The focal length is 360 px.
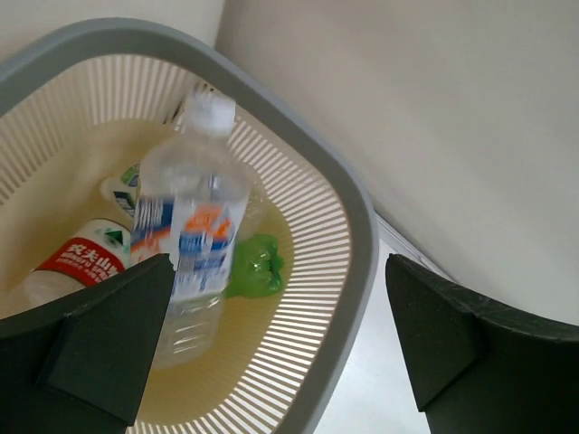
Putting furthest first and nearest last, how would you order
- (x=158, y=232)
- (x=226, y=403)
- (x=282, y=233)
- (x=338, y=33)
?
1. (x=338, y=33)
2. (x=282, y=233)
3. (x=226, y=403)
4. (x=158, y=232)

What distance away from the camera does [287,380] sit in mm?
253

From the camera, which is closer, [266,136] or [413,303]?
[413,303]

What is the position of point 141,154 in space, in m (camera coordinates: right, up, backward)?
(-0.149, 0.067, -0.350)

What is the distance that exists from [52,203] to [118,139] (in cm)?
8.0

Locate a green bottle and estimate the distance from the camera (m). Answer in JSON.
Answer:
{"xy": [255, 268], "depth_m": 0.321}

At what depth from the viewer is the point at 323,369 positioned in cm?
23.5

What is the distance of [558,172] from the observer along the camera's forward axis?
0.453 metres

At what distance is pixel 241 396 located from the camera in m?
0.268

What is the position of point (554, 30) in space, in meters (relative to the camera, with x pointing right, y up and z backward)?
(0.256, 0.187, -0.343)

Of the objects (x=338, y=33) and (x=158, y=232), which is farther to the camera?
(x=338, y=33)

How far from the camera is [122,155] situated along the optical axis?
0.347 m

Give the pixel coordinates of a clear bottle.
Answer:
(190, 226)

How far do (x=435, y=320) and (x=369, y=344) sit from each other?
0.550 m

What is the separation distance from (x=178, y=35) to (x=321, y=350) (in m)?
0.236

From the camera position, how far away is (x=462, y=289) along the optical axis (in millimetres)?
101

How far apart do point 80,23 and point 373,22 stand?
32.7 centimetres

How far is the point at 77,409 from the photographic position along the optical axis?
3.32 inches

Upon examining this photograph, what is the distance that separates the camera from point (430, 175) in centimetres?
56.2
